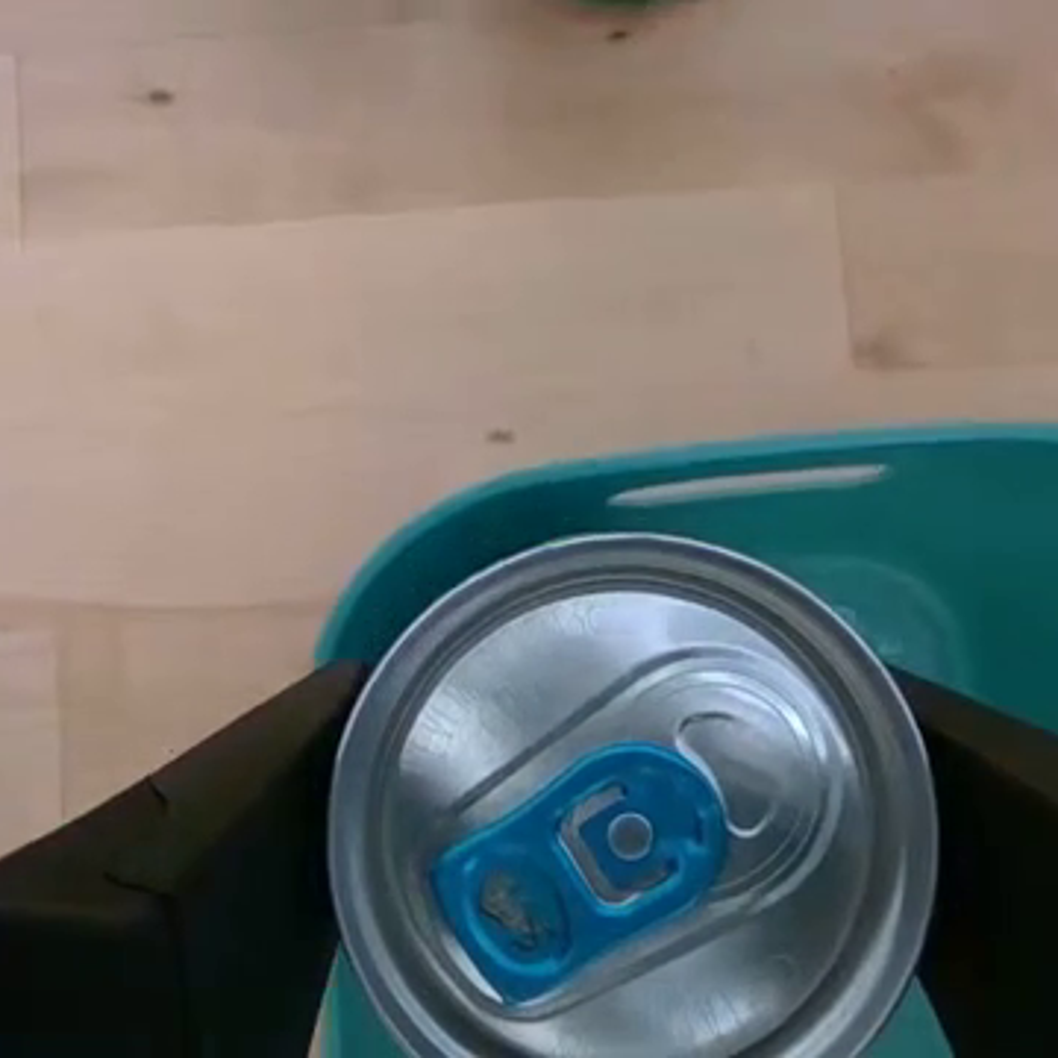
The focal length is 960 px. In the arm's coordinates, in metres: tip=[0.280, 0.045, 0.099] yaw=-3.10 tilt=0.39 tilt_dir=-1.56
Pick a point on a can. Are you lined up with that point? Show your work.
Can: pixel (630, 797)
Spot straight below the gripper: (598, 703)
Offset right in the image ≈ 0.000 m
Offset up in the image ≈ -0.005 m
Image right, in the arm's axes = (cos(yaw), sin(yaw)) = (cos(-3.10), sin(-3.10)) = (-0.999, -0.042)
Image up, in the arm's axes = (-sin(yaw), cos(yaw)) = (0.042, -0.999)
Move = offset right * image right + offset up * image up = 0.000 * (-0.999, -0.042) + (-0.005) * (0.042, -0.999) = (0.000, 0.005) m
Target = tip + move = (0.280, 0.045) + (0.000, 0.005) = (0.280, 0.050) m
Length of the move = sqrt(0.000^2 + 0.005^2) = 0.005 m
Lined up (within 0.02 m)? 0.005 < 0.02, so yes
